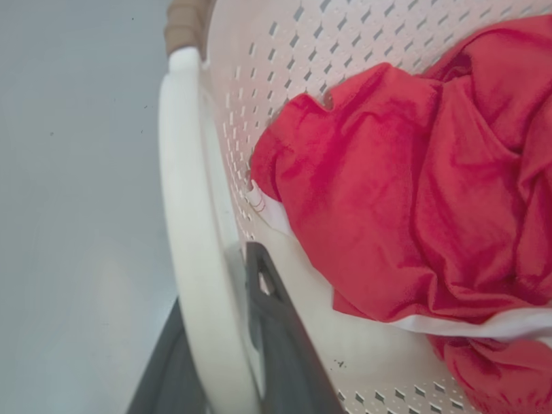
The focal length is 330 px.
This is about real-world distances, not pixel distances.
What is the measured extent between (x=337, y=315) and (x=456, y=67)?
159mm

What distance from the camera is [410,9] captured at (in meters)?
0.157

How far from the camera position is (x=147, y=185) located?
1.177 feet

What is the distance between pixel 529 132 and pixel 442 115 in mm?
42

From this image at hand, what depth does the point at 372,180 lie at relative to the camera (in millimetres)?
193

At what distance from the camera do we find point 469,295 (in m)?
0.176

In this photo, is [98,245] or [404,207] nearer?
[404,207]

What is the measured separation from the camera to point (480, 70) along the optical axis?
18.4 cm

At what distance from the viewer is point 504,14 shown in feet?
0.575

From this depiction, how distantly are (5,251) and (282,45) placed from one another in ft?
1.197

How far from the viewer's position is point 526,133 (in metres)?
0.181

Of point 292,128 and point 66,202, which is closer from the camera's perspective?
point 292,128

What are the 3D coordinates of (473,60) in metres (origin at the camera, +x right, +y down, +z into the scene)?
(0.106, -0.079, 0.185)

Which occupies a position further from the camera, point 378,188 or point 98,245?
point 98,245

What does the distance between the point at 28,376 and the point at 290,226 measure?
332mm

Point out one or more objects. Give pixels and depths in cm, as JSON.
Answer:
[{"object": "crumpled red garment", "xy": [451, 173], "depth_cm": 18.6}]

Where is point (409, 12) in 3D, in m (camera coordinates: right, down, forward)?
(0.063, -0.092, 0.159)

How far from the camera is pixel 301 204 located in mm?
195
